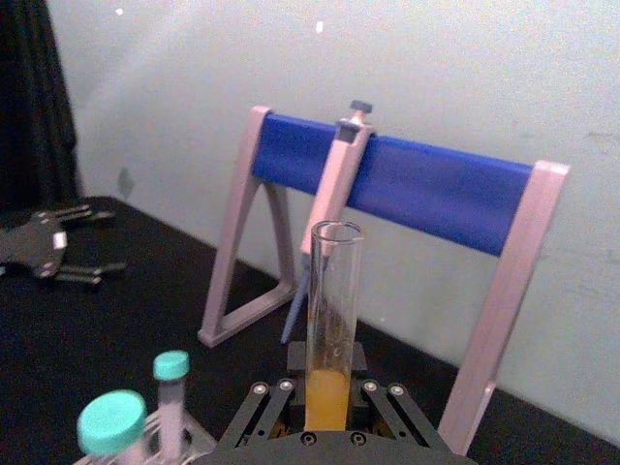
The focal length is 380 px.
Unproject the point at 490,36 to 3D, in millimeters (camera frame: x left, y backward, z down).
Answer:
(-168, -347, -180)

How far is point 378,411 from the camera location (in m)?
0.124

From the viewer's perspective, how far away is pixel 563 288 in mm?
368

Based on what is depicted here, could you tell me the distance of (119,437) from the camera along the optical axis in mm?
206

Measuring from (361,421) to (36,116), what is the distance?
0.990m

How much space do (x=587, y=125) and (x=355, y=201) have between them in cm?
20.8

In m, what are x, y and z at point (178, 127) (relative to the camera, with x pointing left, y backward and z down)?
(0.225, -0.664, -0.184)

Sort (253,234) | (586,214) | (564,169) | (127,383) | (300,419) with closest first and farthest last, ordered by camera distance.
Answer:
1. (300,419)
2. (564,169)
3. (586,214)
4. (127,383)
5. (253,234)

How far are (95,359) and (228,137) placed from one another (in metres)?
0.359

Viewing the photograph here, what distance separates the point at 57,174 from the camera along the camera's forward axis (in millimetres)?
898

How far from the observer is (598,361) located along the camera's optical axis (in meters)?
0.368

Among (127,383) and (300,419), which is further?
(127,383)

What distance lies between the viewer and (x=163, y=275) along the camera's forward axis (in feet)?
1.903

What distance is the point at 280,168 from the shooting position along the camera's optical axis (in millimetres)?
386

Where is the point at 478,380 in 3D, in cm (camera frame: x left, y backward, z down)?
(-12.8, -28.4, 11.1)

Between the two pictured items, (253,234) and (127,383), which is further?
(253,234)

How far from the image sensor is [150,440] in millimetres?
262

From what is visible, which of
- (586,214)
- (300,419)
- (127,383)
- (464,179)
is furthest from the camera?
(127,383)

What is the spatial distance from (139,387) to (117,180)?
0.586m

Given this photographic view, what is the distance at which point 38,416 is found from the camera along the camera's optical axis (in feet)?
1.126

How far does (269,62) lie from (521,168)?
36.4cm
